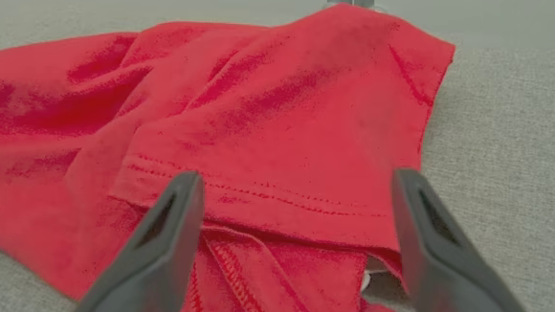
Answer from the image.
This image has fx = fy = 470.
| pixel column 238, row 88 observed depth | 20 cm |
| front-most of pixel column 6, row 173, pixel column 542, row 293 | Pixel column 542, row 293 |
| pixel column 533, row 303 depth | 19 cm |
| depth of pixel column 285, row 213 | 17 cm |
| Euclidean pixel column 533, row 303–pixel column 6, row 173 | 26 cm |
